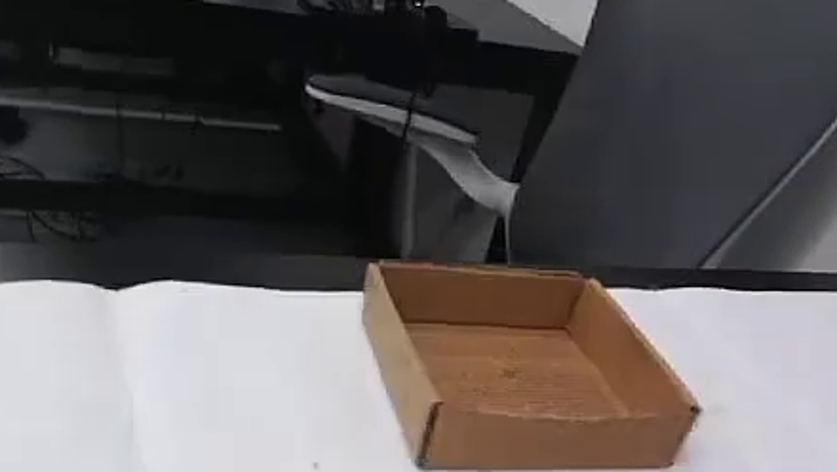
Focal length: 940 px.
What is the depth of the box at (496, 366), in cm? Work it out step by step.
Real size ≈ 16.1 cm
Edges: (379, 366), (668, 366)
Size in pixels = 668 − 379 = 289 px
Depth = focal length × real size / size in pixels = 940 × 16.1 / 289 = 52.4 cm
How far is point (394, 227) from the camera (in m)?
2.19
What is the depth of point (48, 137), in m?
2.55
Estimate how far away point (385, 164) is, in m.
2.24
